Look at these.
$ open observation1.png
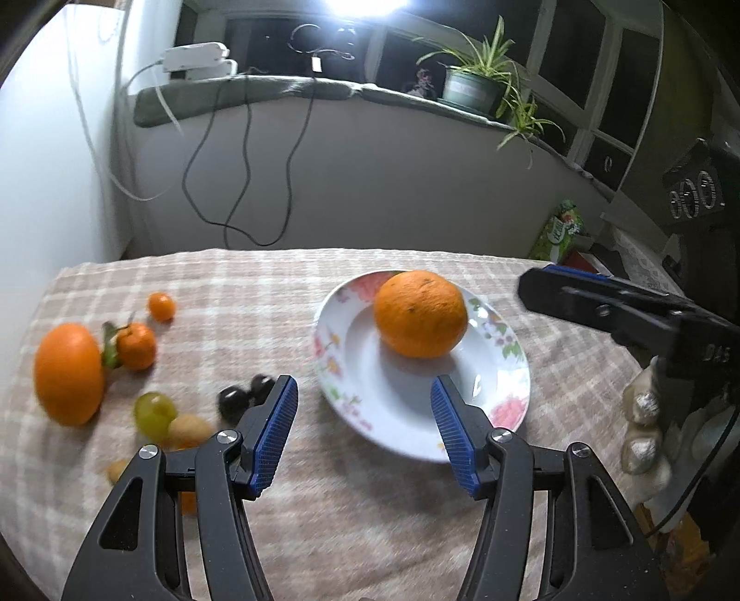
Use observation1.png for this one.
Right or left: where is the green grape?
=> left
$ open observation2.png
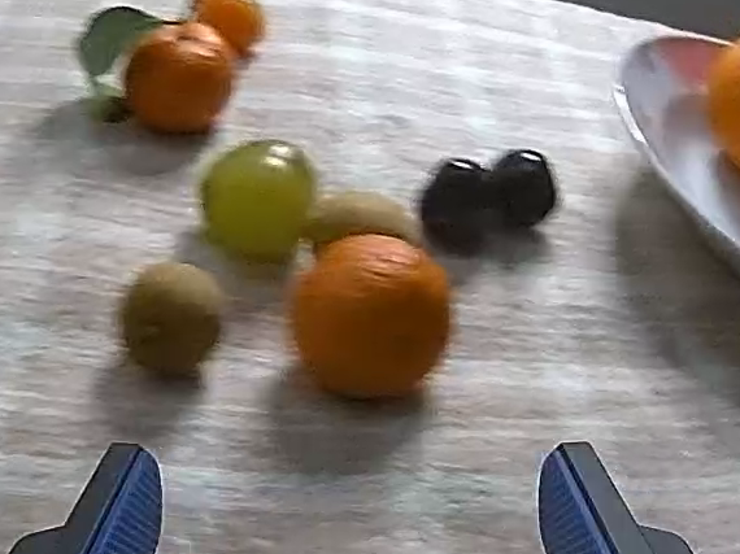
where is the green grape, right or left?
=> left
